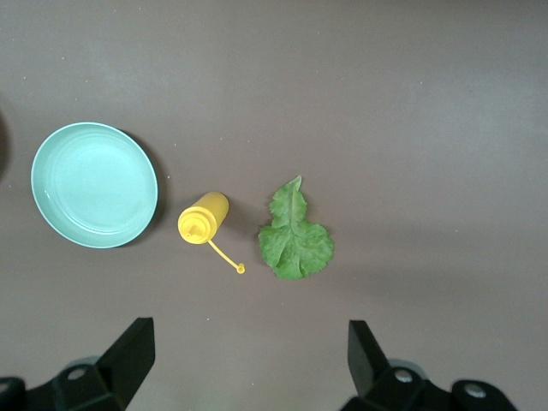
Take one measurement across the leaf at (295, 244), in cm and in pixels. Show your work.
Physical size ≈ 14.1 cm
Opposite edges: (273, 199), (309, 274)
Size in pixels = √((309 - 273)² + (274 - 199)²) = 83 px
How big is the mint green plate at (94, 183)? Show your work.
Physical size ≈ 19.9 cm
Opposite edges: (47, 138), (141, 232)
Size in pixels = √((141 - 47)² + (232 - 138)²) = 133 px
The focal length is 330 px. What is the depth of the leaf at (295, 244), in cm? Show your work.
Distance = focal length · physical size / size in pixels = 330 · 14.1 / 83 = 56.1 cm
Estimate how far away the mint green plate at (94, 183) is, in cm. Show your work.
Distance = focal length · physical size / size in pixels = 330 · 19.9 / 133 = 49.4 cm
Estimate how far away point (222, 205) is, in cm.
48.8
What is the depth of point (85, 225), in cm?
54.4
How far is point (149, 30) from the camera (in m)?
0.49
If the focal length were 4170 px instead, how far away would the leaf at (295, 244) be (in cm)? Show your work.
Distance = focal length · physical size / size in pixels = 4170 · 14.1 / 83 = 708.4 cm
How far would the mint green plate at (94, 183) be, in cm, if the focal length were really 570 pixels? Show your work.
Distance = focal length · physical size / size in pixels = 570 · 19.9 / 133 = 85.3 cm
